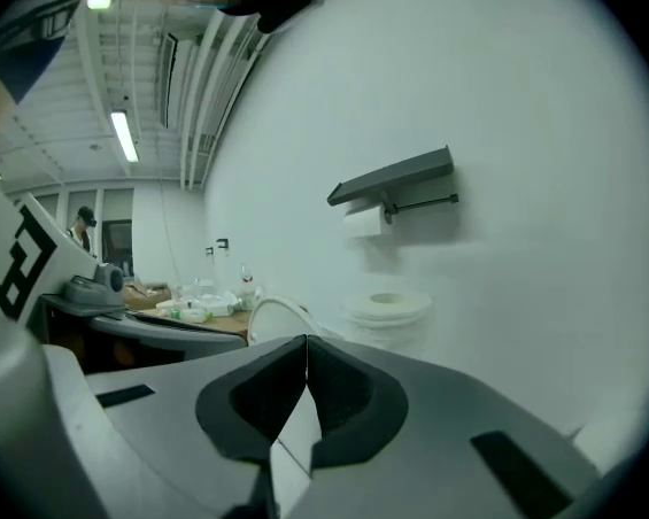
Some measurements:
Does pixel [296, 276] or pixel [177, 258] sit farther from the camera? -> Pixel [177, 258].
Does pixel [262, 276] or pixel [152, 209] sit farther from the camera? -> Pixel [152, 209].
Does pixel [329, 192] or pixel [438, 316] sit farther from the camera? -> Pixel [329, 192].
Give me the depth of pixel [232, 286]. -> 151.1 cm.
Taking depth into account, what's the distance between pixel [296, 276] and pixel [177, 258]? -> 339.3 cm.
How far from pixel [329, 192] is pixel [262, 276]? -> 64.7 cm.
